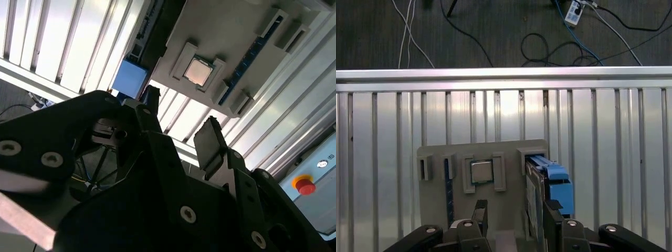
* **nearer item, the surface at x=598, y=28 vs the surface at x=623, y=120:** The surface at x=623, y=120.
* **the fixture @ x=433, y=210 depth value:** 327 mm.
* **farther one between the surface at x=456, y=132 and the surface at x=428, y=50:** The surface at x=428, y=50.
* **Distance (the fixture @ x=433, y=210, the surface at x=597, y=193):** 267 mm.
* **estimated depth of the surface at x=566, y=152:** 341 mm.
